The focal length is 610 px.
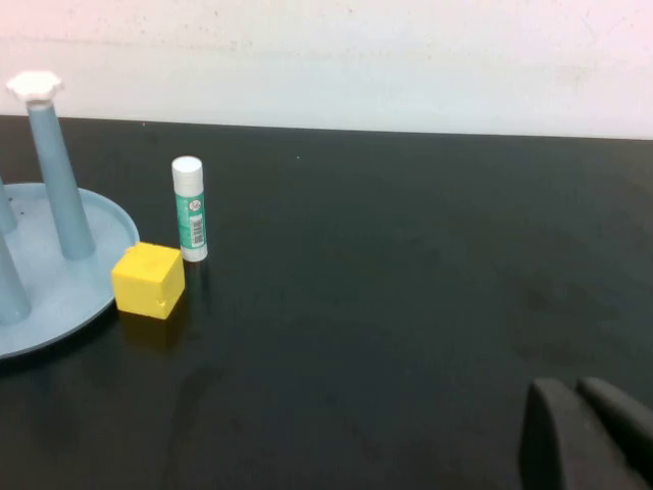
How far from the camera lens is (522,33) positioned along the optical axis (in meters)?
0.523

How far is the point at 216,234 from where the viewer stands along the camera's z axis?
0.435 m

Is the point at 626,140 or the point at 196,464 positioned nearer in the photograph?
the point at 196,464

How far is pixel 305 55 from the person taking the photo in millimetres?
527

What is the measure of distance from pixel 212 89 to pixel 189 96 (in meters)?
0.022

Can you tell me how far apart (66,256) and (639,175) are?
1.543ft

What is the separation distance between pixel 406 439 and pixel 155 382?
0.139 meters

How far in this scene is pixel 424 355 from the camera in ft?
1.209

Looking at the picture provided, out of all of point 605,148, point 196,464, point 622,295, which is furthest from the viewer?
point 605,148

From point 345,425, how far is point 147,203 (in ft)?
0.750

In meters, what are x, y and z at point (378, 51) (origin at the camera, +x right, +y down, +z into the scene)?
(0.050, -0.172, 0.527)

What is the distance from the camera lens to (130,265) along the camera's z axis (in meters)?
0.359

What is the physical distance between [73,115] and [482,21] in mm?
362

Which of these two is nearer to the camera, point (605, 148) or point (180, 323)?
point (180, 323)

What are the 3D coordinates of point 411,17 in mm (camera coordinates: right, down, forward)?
(76, -193, 510)

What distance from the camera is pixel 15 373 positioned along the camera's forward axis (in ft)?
1.101

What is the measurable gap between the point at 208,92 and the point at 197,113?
0.023 m

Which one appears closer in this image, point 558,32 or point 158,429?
point 158,429

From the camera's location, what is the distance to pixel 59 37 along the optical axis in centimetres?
51.5

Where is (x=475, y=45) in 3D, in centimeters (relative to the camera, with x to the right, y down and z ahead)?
(13.3, -17.6, 52.8)

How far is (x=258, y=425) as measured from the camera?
324 millimetres

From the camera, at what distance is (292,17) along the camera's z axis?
1.663 ft

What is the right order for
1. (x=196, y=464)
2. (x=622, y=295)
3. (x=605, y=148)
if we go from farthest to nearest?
(x=605, y=148), (x=622, y=295), (x=196, y=464)
